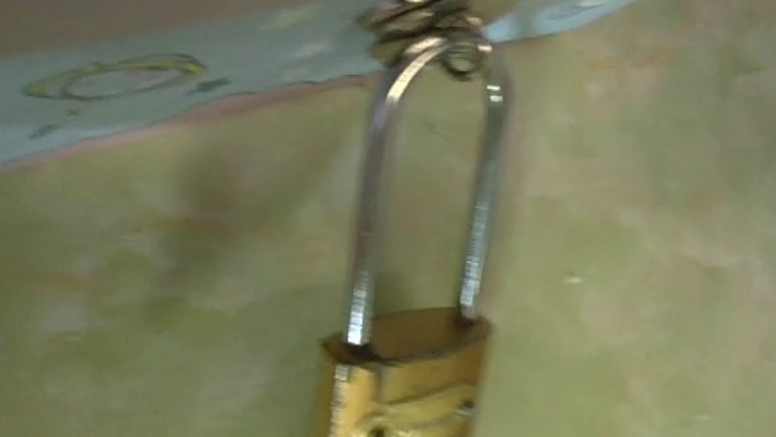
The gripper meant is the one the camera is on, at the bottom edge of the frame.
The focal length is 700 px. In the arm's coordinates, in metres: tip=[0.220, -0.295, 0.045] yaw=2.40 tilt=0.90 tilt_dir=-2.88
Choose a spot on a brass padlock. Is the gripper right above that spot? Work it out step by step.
Brass padlock: pixel (403, 372)
Going straight down, the gripper lands at: (374, 426)
Gap right in the picture ≈ 0.002 m
Gap up in the picture ≈ 0.008 m
Picture right, in the arm's axes = (cos(yaw), sin(yaw)) = (cos(2.40), sin(2.40)) = (-0.737, 0.675)
Picture up, in the arm's axes = (-sin(yaw), cos(yaw)) = (-0.675, -0.737)
Move = gap right × picture right + gap up × picture up = 0.002 × (-0.737, 0.675) + 0.008 × (-0.675, -0.737) = (-0.007, -0.005) m
New position = tip + move = (0.220, -0.295) + (-0.007, -0.005) = (0.213, -0.300) m
Distance to move = √((-0.007)² + (-0.005)²) = 0.009 m
Lined up (within 0.02 m)? 0.009 < 0.02, so yes
